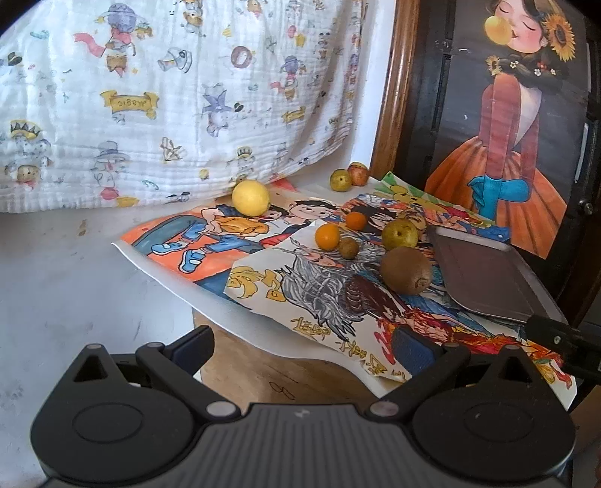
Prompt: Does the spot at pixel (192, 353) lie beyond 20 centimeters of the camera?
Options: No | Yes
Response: No

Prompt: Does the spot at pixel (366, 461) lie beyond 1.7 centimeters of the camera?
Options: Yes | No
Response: Yes

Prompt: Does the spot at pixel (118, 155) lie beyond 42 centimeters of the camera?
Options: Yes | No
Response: No

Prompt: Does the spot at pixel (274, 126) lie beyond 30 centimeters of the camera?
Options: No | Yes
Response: Yes

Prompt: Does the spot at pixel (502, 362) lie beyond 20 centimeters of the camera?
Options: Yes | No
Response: No

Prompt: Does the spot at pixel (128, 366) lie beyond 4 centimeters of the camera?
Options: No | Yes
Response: Yes

